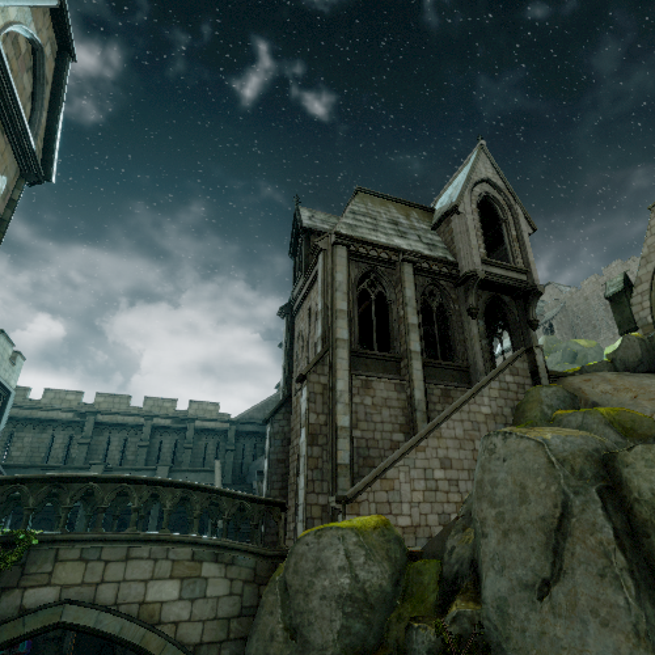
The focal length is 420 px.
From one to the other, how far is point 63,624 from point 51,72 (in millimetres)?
18100

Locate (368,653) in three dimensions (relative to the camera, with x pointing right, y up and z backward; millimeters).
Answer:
(760, -5812, -7265)

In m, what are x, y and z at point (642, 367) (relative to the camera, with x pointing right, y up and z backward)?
(12.21, -1.54, -15.16)

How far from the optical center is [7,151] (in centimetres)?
1515

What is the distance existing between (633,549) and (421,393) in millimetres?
11144

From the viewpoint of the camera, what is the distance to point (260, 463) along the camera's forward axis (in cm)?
3123

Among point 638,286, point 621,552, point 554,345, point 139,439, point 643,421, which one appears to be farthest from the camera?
point 554,345

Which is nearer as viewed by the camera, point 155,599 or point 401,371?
point 155,599

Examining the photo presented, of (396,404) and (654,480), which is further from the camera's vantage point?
(396,404)

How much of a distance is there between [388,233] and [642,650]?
60.7 feet

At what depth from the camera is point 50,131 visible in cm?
1701

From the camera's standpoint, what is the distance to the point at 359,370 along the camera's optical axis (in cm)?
1684

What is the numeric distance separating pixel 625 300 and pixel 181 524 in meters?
30.1

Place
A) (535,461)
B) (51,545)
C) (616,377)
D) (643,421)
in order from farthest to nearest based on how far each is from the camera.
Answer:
(616,377) > (643,421) > (51,545) > (535,461)

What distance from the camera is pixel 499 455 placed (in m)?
7.24

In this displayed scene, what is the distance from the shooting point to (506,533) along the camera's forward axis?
261 inches

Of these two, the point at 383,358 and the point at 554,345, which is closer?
the point at 383,358

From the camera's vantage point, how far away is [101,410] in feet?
98.2

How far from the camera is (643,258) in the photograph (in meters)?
20.2

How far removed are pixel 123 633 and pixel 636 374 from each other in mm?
17606

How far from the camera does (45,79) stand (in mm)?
16237

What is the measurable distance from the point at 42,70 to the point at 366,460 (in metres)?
18.0

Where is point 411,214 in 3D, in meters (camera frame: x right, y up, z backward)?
(5.06, 6.64, -24.48)
